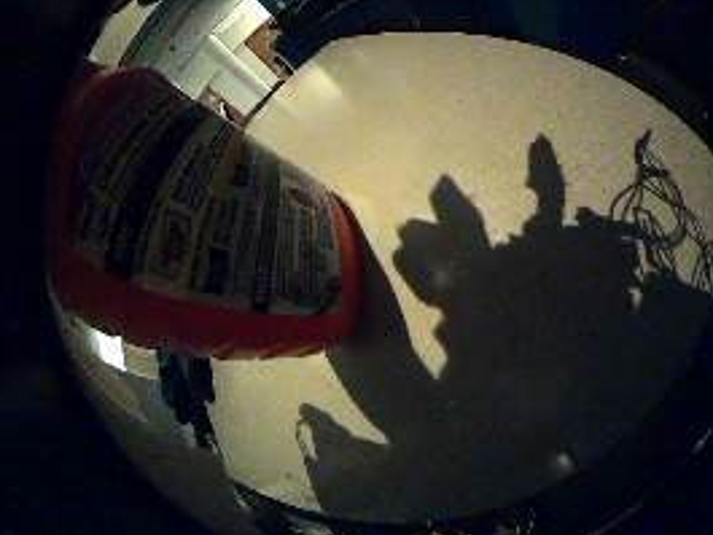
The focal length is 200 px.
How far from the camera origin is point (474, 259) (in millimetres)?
73

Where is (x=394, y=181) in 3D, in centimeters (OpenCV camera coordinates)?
(2.0, -4.8, 10.7)

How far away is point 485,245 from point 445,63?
162mm

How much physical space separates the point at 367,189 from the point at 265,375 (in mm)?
157

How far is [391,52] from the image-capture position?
0.155 m

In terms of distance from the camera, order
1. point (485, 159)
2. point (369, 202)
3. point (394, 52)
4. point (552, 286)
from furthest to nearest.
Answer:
point (394, 52) → point (369, 202) → point (485, 159) → point (552, 286)

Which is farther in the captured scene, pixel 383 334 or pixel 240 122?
pixel 240 122

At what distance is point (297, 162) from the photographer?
192mm

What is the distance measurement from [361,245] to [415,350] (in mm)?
60

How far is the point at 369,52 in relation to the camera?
0.625ft

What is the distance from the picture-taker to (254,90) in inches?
155.11

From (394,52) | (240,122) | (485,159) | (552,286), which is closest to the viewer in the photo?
(552,286)

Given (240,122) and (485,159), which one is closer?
(485,159)

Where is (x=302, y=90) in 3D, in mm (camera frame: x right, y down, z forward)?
(-126, -326, 300)

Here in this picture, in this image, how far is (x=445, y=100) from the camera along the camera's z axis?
95 mm

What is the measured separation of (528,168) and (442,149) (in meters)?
0.048

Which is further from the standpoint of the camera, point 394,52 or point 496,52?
point 394,52

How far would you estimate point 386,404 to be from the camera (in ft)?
0.285

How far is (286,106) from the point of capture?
0.319 m

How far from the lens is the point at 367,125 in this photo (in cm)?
13.7

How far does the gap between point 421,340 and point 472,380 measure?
2.6 cm

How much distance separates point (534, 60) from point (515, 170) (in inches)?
4.15

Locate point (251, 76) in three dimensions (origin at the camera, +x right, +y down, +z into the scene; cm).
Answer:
(-318.6, -463.1, 364.0)
